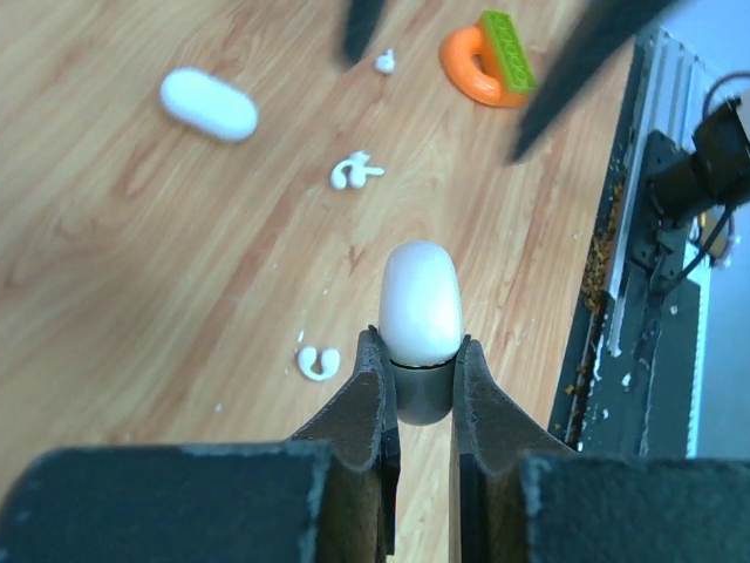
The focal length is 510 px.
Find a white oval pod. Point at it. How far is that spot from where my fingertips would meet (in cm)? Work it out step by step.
Where the fingertips would meet: pixel (429, 345), depth: about 14.9 cm
White oval pod: pixel (203, 102), depth: about 35.8 cm
Forward = object depth - fingertip depth = 35.8 - 14.9 = 20.9 cm
Right of the fingertips: about -16.3 cm
Down from the fingertips: about -14.8 cm
Distance = sqrt(forward^2 + right^2 + down^2) = sqrt(20.9^2 + (-16.3)^2 + (-14.8)^2) = 30.4 cm
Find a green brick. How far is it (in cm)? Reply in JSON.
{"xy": [506, 34], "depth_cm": 51.3}
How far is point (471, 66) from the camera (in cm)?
49.9
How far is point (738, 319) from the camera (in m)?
0.572
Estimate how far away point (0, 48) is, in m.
0.334
